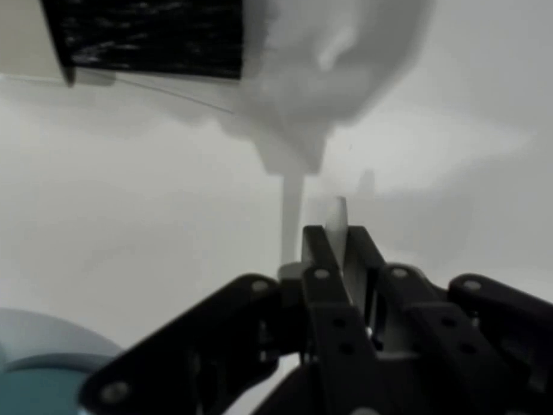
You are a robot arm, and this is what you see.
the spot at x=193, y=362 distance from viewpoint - 0.092 m
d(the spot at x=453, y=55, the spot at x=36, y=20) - 0.156 m
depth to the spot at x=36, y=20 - 0.143 m
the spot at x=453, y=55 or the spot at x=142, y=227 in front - the spot at x=453, y=55
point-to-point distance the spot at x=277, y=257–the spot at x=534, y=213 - 0.130 m
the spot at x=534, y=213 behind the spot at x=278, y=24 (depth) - 0.055 m
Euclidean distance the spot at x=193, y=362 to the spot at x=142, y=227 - 0.142 m
